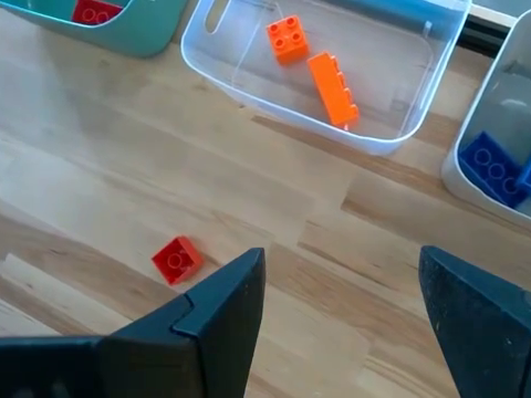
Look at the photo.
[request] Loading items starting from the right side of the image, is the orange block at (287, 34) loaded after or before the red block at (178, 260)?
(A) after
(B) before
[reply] (B)
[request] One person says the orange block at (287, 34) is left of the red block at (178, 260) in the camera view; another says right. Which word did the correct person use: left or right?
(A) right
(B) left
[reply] (A)
